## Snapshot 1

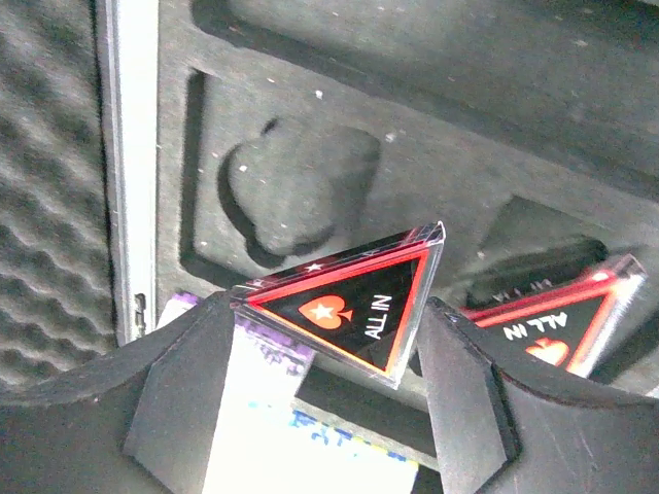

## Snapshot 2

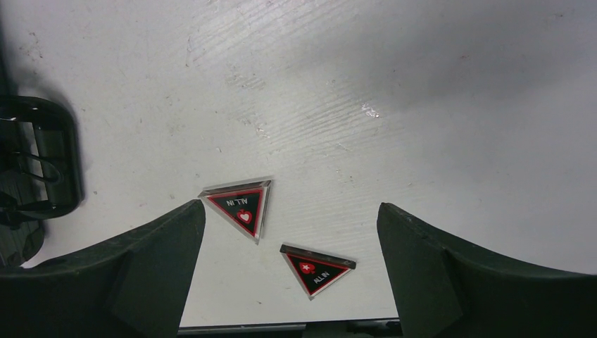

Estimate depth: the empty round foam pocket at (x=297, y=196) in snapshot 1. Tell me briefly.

Around 174 mm.

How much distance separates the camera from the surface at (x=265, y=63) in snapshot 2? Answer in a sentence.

It's 205 mm away.

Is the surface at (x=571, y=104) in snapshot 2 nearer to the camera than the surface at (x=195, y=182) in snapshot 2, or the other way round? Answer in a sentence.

It's the surface at (x=571, y=104) in snapshot 2.

